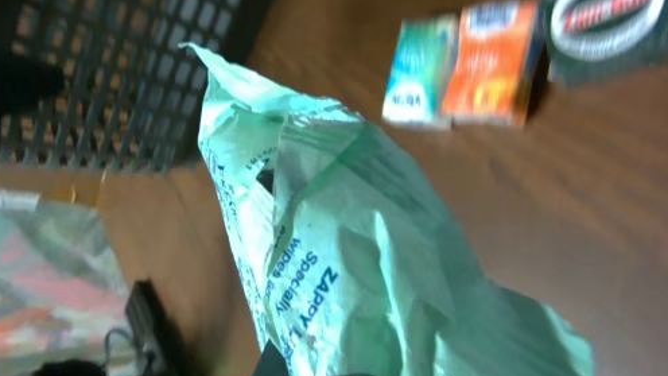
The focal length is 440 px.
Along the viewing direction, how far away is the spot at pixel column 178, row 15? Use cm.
46.9 centimetres
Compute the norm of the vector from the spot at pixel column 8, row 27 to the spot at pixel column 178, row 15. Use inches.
6.2 inches
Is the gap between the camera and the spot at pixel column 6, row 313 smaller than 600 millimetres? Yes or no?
no
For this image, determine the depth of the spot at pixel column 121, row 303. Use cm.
109.2 centimetres
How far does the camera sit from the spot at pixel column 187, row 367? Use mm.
538 millimetres
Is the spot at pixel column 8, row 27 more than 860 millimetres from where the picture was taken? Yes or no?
no
